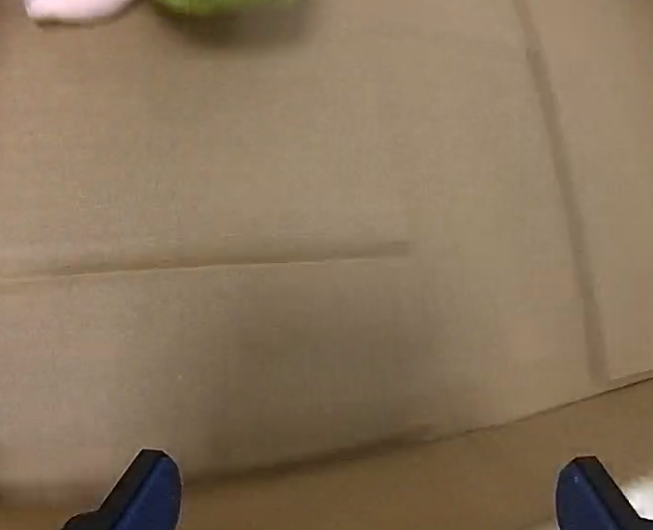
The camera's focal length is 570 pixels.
the surface at [312, 499]-to-surface at [303, 450] depth gap (m): 0.027
measured depth of the surface at [223, 253] (m): 0.183
the surface at [612, 386] vs the surface at [578, 447] farther: surface at [612, 386]
the surface at [417, 38] camera depth (m): 0.230
3D dist the surface at [612, 386] to the surface at [417, 38] (m): 0.177
depth of the surface at [352, 404] (m): 0.187
